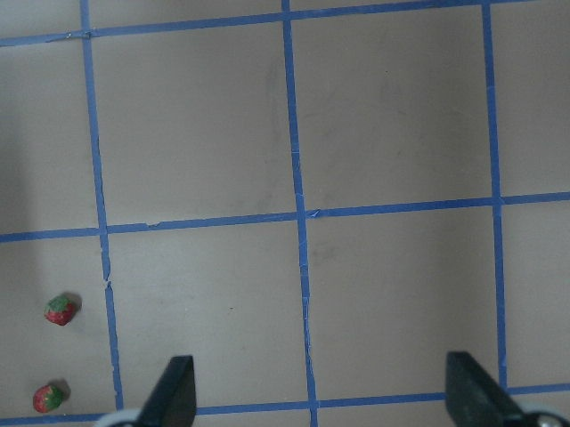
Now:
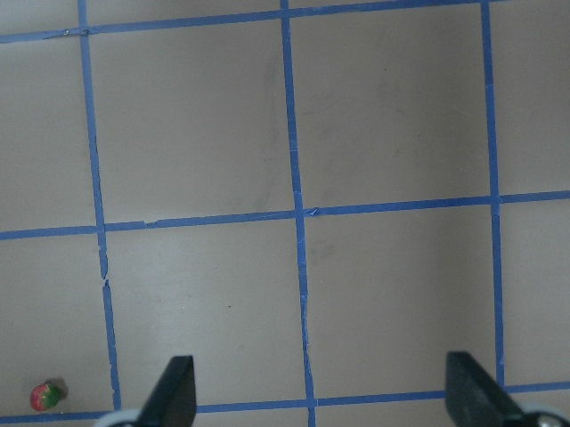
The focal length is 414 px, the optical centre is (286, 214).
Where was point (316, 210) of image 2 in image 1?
[318, 212]
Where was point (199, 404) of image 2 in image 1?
[199, 406]
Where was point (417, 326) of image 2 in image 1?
[419, 327]
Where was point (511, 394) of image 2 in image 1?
[512, 395]
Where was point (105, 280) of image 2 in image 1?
[107, 282]
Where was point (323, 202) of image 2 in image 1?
[325, 204]
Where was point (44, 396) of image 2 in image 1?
[47, 398]
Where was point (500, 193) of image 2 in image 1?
[501, 194]
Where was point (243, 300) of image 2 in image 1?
[245, 301]
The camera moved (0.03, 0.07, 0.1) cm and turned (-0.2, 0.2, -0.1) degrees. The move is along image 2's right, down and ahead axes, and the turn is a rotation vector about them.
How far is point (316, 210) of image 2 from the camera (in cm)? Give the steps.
In image 1: (318, 212)
Lens distortion: small
Without the rotation = (318, 212) rotated by (0.2, -0.2, 0.1) degrees = (317, 211)
Shift in x = 317 - 316 = 1 px, too small to triangulate
Estimated depth: about 50.2 cm
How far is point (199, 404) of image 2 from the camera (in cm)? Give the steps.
In image 1: (199, 406)
Lens distortion: small
Without the rotation = (199, 406) rotated by (0.2, -0.2, 0.1) degrees = (197, 404)
Shift in x = 197 - 199 = -2 px, too small to triangulate
Estimated depth: about 51.5 cm
